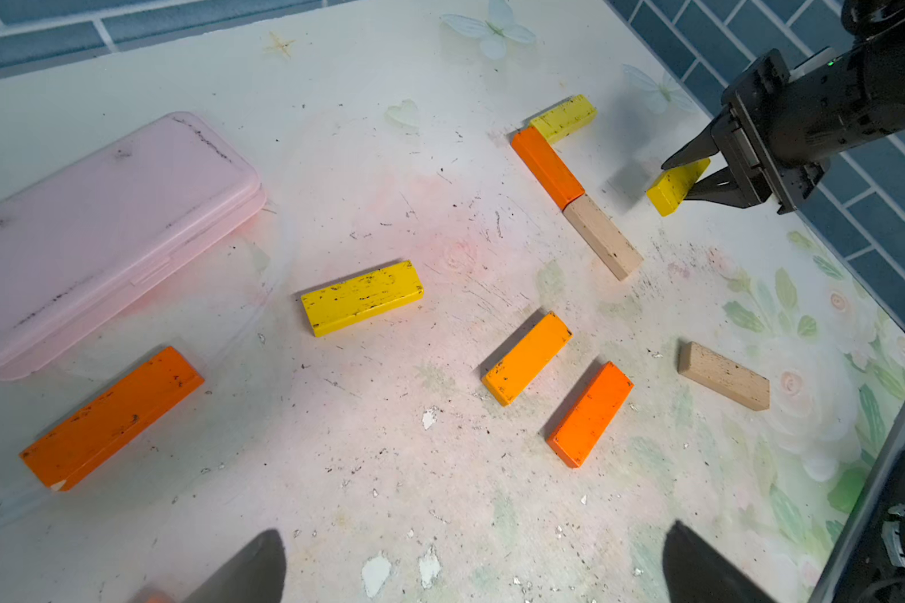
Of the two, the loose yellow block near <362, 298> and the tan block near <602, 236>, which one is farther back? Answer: the tan block
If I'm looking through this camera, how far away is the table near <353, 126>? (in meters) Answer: 0.363 m
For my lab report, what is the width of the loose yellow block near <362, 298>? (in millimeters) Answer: 35 mm
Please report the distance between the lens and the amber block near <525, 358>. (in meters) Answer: 0.314 m
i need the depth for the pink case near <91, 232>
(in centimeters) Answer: 24.9 cm
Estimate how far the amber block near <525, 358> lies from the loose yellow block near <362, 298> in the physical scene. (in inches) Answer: 5.4 in
